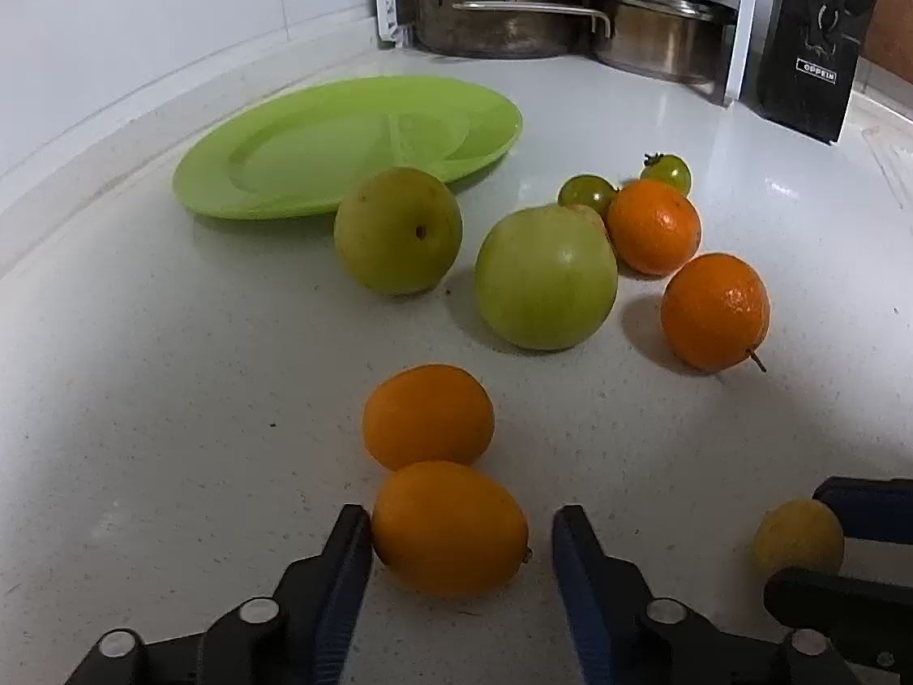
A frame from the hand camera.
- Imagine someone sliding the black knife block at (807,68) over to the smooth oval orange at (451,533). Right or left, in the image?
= left
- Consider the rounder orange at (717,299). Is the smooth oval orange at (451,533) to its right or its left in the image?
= left
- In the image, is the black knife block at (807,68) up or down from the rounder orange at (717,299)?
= up
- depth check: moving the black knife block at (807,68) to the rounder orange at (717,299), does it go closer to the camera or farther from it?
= closer
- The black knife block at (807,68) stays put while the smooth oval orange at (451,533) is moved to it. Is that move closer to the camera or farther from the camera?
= farther
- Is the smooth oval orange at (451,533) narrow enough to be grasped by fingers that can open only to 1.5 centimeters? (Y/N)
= N
